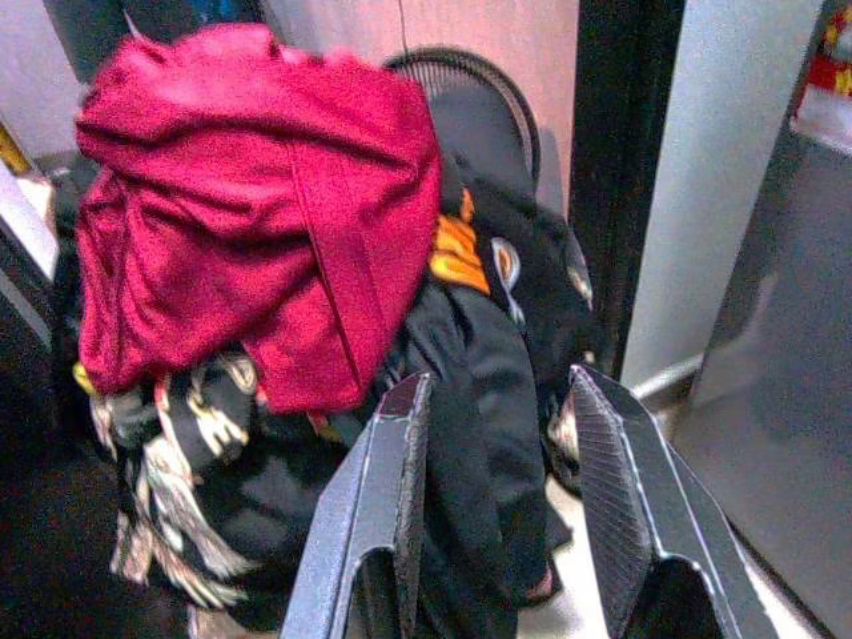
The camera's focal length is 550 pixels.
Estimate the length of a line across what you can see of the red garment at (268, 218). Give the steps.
Actual size ≈ 22.4 cm
Edge pixels: (79, 218), (435, 218)
Size in pixels = 435 - 79 = 356 px
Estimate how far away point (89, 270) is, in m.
0.338
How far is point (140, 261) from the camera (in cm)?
30.9
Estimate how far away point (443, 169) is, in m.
0.353
